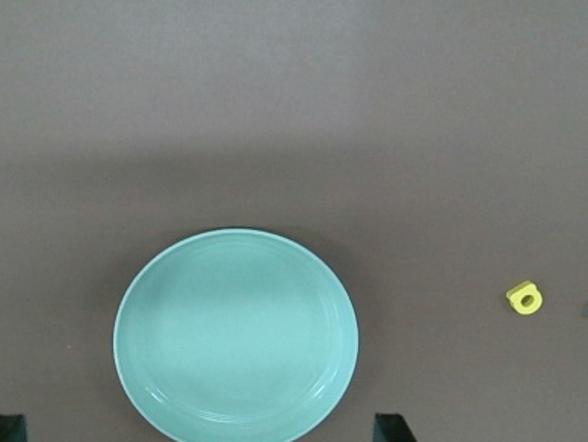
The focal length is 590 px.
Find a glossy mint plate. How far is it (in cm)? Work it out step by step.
Pixel: (236, 335)
Edges: (114, 341), (357, 341)
Size in pixels = 357 - 114 = 243 px
Actual size ≈ 19.7 cm
Distance = focal length * actual size / size in pixels = 590 * 19.7 / 243 = 47.8 cm
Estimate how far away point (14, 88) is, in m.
0.450
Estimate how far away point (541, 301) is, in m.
0.500
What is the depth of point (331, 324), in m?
0.488
